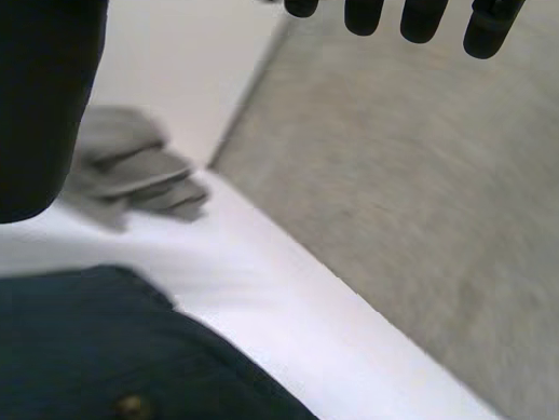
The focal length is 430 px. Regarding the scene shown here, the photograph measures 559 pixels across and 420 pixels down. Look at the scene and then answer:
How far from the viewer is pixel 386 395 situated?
0.456m

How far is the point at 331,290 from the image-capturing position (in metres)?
0.660

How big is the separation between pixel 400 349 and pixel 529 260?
8.29 inches

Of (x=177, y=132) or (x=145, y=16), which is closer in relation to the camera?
(x=145, y=16)

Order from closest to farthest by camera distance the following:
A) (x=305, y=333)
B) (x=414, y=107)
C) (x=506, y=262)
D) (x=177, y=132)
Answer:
(x=305, y=333) < (x=506, y=262) < (x=414, y=107) < (x=177, y=132)

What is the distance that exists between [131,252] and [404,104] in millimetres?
500

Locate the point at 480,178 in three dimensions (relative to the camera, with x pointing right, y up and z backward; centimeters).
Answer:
(29.6, 4.6, -61.8)

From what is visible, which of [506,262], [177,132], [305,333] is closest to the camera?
[305,333]

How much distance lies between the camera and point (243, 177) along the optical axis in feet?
3.002

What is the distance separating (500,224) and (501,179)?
2.50 inches

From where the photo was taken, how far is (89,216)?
1.494 ft

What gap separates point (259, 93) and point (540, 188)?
575 mm

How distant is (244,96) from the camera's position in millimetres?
926

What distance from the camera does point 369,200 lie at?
72.4cm

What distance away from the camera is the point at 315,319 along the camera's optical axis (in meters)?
0.536

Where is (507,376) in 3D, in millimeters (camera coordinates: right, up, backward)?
(302, -220, -567)

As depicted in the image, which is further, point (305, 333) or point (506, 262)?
point (506, 262)

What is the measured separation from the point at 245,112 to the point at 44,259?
25.07 inches

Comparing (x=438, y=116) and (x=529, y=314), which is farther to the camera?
(x=438, y=116)

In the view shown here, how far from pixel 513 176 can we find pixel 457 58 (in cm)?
21.1

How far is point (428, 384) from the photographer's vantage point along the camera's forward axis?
21.26 inches

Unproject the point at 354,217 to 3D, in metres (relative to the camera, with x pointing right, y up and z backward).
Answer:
(0.130, -0.012, -0.738)

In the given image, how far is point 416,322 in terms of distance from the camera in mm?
652
